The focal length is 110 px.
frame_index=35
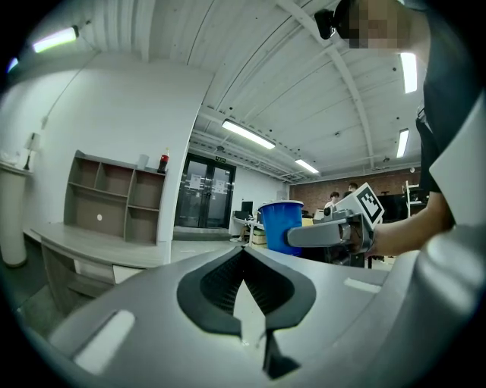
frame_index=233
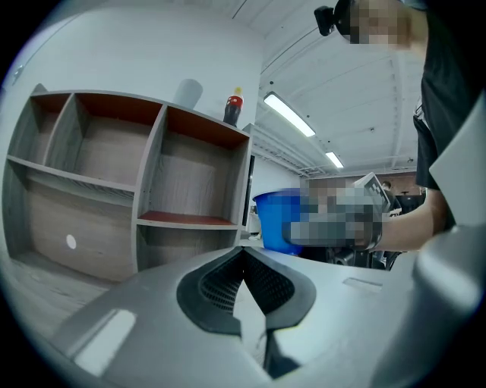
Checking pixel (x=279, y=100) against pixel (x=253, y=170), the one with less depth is pixel (x=279, y=100).
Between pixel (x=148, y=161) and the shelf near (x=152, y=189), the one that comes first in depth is pixel (x=148, y=161).
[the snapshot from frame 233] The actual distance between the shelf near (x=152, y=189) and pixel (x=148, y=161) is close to twelve centimetres.
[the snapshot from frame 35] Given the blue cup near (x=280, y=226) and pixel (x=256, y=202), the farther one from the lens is pixel (x=256, y=202).
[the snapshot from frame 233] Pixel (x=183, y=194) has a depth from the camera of thirty-five centimetres.
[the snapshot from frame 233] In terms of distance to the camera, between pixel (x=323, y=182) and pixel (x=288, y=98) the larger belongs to pixel (x=323, y=182).
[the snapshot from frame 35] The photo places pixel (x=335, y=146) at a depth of two hundred forty-seven centimetres.
